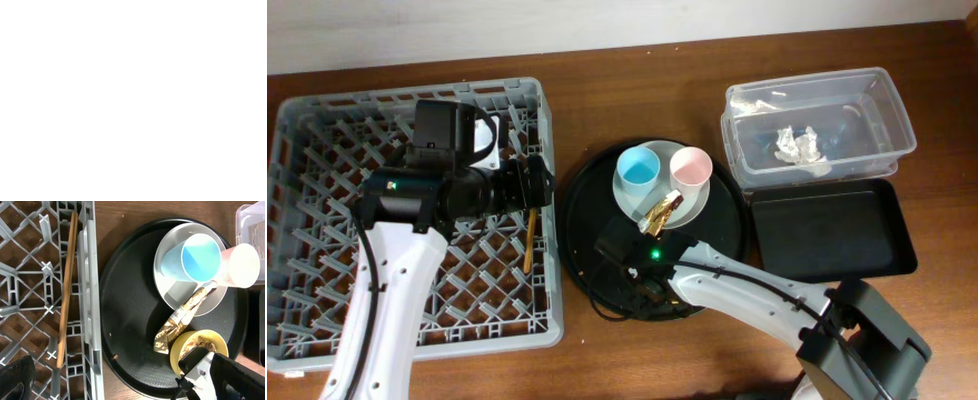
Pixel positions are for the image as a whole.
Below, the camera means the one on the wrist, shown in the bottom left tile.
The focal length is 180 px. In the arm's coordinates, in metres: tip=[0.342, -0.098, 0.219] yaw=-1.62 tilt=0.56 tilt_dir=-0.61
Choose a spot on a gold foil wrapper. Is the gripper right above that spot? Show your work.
Gold foil wrapper: pixel (181, 313)
Where the gripper would land: (85, 324)
Error right in the picture ≈ 0.183 m
Error up in the picture ≈ 0.012 m
Picture right, in the arm's axes = (cos(yaw), sin(yaw)) = (cos(-1.62), sin(-1.62)) = (-0.049, -0.999)
Picture up, in the arm's axes = (-sin(yaw), cos(yaw)) = (0.999, -0.049)
Move = error right × picture right + error up × picture up = 0.183 × (-0.049, -0.999) + 0.012 × (0.999, -0.049) = (0.003, -0.183) m
Goal = tip + move = (0.342, -0.098) + (0.003, -0.183) = (0.345, -0.281) m
Length of the move = √(0.003² + (-0.183)²) = 0.183 m
Lined up (within 0.02 m)? 0.183 ≥ 0.02, so no
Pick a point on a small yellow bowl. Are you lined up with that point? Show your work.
Small yellow bowl: pixel (179, 348)
Where the gripper would land: (85, 324)
Error right in the picture ≈ 0.178 m
Error up in the picture ≈ -0.053 m
Picture right, in the arm's axes = (cos(yaw), sin(yaw)) = (cos(-1.62), sin(-1.62)) = (-0.049, -0.999)
Picture up, in the arm's axes = (-sin(yaw), cos(yaw)) = (0.999, -0.049)
Move = error right × picture right + error up × picture up = 0.178 × (-0.049, -0.999) + (-0.053) × (0.999, -0.049) = (-0.062, -0.175) m
Goal = tip + move = (0.342, -0.098) + (-0.062, -0.175) = (0.280, -0.273) m
Length of the move = √((-0.062)² + (-0.175)²) = 0.186 m
Lined up (within 0.02 m)? 0.186 ≥ 0.02, so no
